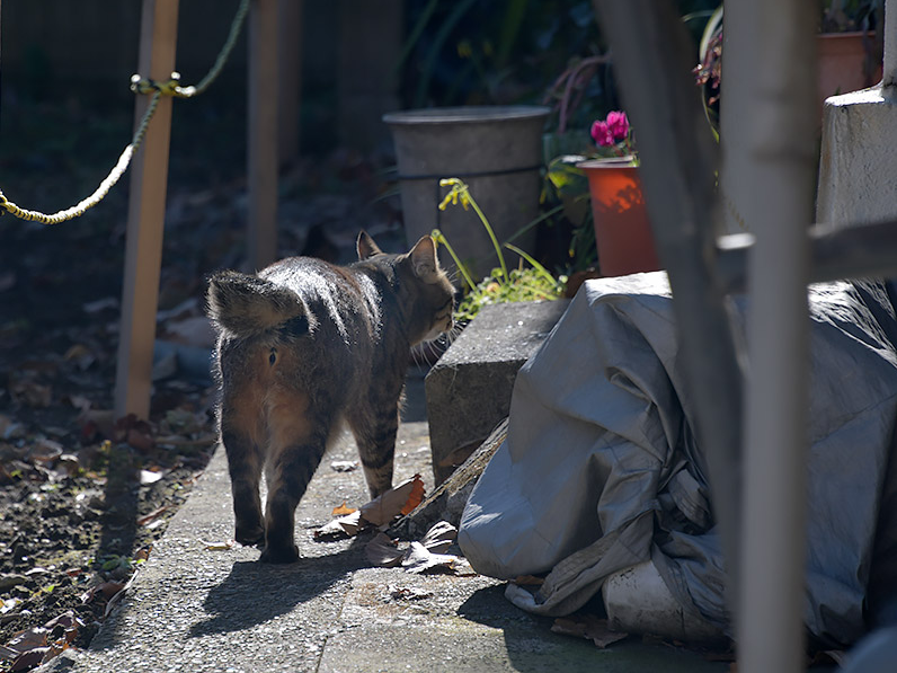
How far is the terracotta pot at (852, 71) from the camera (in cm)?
807.8
